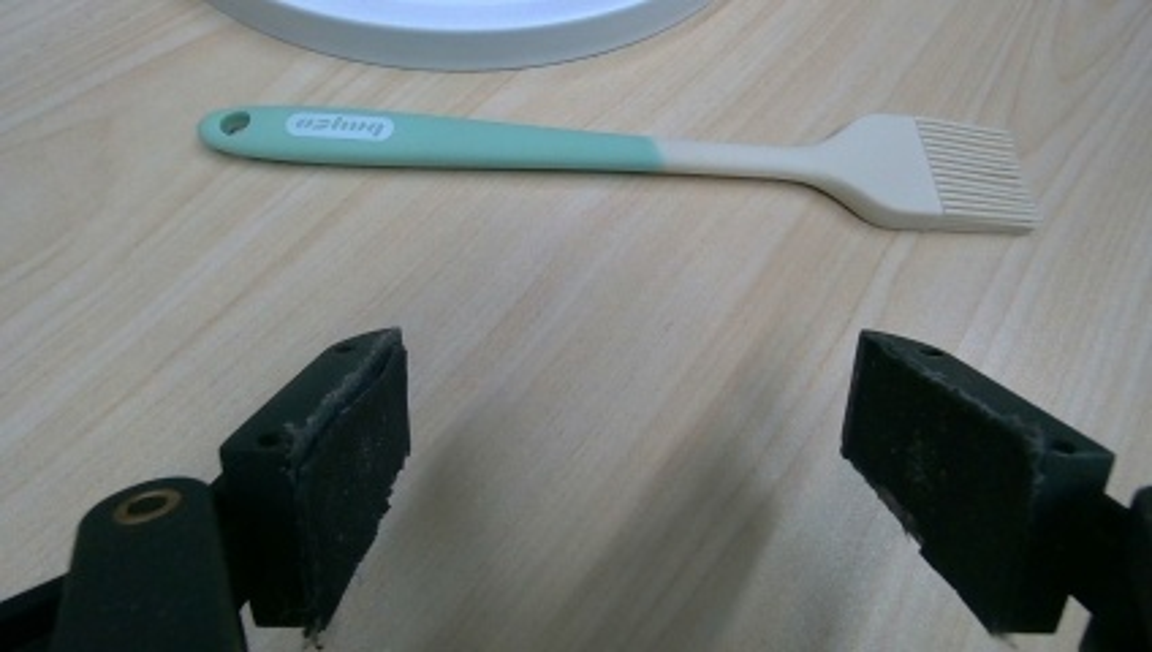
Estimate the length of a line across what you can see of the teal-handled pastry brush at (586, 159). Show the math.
Real size ≈ 20.0 cm
Opposite edges: (207, 144), (1021, 177)
Size in pixels = √((1021 − 207)² + (177 − 144)²) = 815 px
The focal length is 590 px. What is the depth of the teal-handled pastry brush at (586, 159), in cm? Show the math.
Distance = focal length × real size ÷ size in pixels = 590 × 20.0 ÷ 815 = 14.5 cm
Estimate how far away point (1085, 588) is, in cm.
6.3
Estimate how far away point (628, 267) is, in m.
0.135
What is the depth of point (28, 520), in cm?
10.5
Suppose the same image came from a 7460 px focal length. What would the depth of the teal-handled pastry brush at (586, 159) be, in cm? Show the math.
Distance = focal length × real size ÷ size in pixels = 7460 × 20.0 ÷ 815 = 183.1 cm
